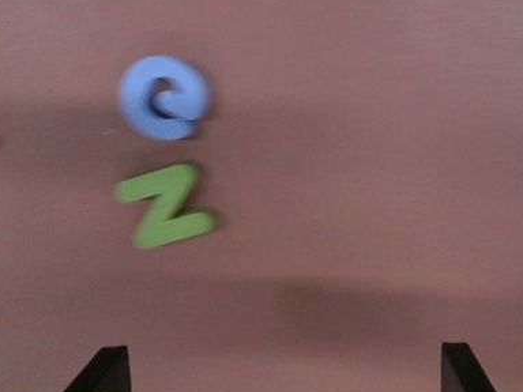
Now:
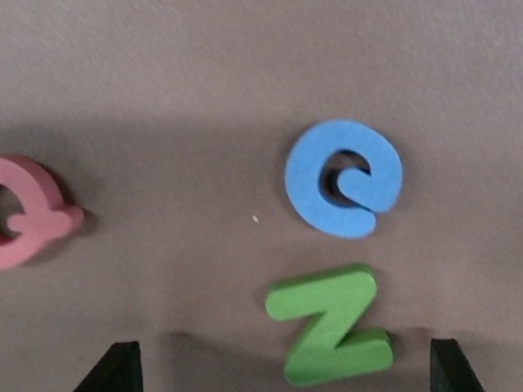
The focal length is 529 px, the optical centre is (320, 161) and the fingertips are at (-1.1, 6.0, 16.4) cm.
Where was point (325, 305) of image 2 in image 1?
[159, 189]
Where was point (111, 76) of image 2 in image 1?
out of view
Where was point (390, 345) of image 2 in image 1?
[208, 215]
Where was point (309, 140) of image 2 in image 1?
[134, 72]
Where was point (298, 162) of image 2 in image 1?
[127, 88]
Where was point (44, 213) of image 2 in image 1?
out of view
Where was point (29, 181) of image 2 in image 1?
out of view
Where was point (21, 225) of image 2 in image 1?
out of view
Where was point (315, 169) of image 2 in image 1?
[140, 92]
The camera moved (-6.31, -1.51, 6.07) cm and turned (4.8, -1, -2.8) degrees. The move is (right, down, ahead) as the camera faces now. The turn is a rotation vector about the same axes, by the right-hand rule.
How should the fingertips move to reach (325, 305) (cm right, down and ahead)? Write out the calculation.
Same point in image 1: (159, 189)
Lens distortion: small
Without the rotation = (159, 189) rotated by (-4.8, 1, 2.8) degrees = (166, 226)
Shift in x = 166 - 325 = -159 px
Pixels from centre = 166 - 320 = -154 px
Depth = (focal length × move right - pixels from centre × move ahead) / shift = (529 × (-6.31) - (-154) × 6.07) / (-159) = (-3337.99 - (-934.78)) / (-159) = -2403.21 / (-159) = 15.1 cm
Right of the camera = (x - centre x) × depth / focal length = (325 - 320) × 15.1 / 529 = 0.1 cm
Down from the camera = (y - centre y) × depth / focal length = (305 - 161) × 15.1 / 529 = 4.1 cm
From the fingertips = (right, down, depth) - fingertips = (0.1, 4.1, 15.1) - (-1.1, 6.0, 16.4) = (1.2, -1.9, -1.3) cm
Between the fingers? no
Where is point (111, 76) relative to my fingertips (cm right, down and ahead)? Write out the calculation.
Same point in image 1: out of view, so can't triangulate
Estimated depth ≈ 15.3 cm
Right of the camera = (x - centre x) × depth / focal length = (111 - 320) × 15.3 / 529 = -6.0 cm
Down from the camera = (y - centre y) × depth / focal length = (76 - 161) × 15.3 / 529 = -2.5 cm
From the fingertips = (right, down, depth) - fingertips = (-6.0, -2.5, 15.3) - (-1.1, 6.0, 16.4) = (-4.9, -8.5, -1.1) cm
Between the fingers? no
